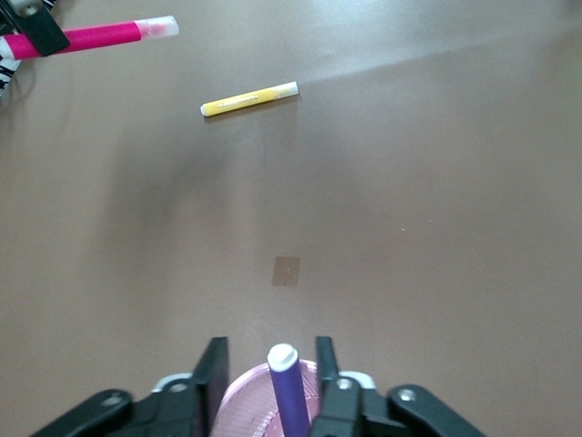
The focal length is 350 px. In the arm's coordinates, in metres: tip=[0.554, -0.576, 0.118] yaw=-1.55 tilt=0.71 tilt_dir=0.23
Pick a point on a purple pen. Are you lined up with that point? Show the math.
Purple pen: at (284, 357)
Spot straight below the gripper: (271, 355)
Gap right in the image ≈ 0.007 m
Gap up in the image ≈ -0.001 m
Image right, in the arm's axes = (cos(yaw), sin(yaw)) = (cos(-1.55), sin(-1.55)) = (0.021, -1.000)
Image up, in the arm's axes = (-sin(yaw), cos(yaw)) = (1.000, 0.021)
Move = gap right · image right + gap up · image up = 0.007 · (0.021, -1.000) + (-0.001) · (1.000, 0.021) = (-0.001, -0.007) m
Target = tip + move = (0.554, -0.576) + (-0.001, -0.007) = (0.553, -0.583) m
Distance to move = √((-0.001)² + (-0.007)²) = 0.007 m
Lined up (within 0.02 m)? 0.007 < 0.02, so yes
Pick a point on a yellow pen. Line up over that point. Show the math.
Yellow pen: at (285, 90)
Spot straight below the gripper: (271, 355)
Gap right in the image ≈ -0.016 m (measured in the arm's xy plane; from this camera angle, the point appears right of the landing spot)
Gap up in the image ≈ 0.371 m
Image right, in the arm's axes = (cos(yaw), sin(yaw)) = (cos(-1.55), sin(-1.55)) = (0.021, -1.000)
Image up, in the arm's axes = (-sin(yaw), cos(yaw)) = (1.000, 0.021)
Move = gap right · image right + gap up · image up = -0.016 · (0.021, -1.000) + 0.371 · (1.000, 0.021) = (0.371, 0.024) m
Target = tip + move = (0.554, -0.576) + (0.371, 0.024) = (0.925, -0.552) m
Distance to move = √(0.371² + 0.024²) = 0.372 m
Already lined up (within 0.02 m)? 0.372 ≥ 0.02, so no
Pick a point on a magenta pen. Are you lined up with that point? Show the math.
Magenta pen: at (124, 32)
Spot straight below the gripper: (271, 355)
Gap right in the image ≈ -0.166 m
Gap up in the image ≈ 0.341 m
Image right, in the arm's axes = (cos(yaw), sin(yaw)) = (cos(-1.55), sin(-1.55)) = (0.021, -1.000)
Image up, in the arm's axes = (-sin(yaw), cos(yaw)) = (1.000, 0.021)
Move = gap right · image right + gap up · image up = -0.166 · (0.021, -1.000) + 0.341 · (1.000, 0.021) = (0.338, 0.173) m
Target = tip + move = (0.554, -0.576) + (0.338, 0.173) = (0.892, -0.403) m
Distance to move = √(0.338² + 0.173²) = 0.380 m
Lined up (within 0.02 m)? 0.380 ≥ 0.02, so no
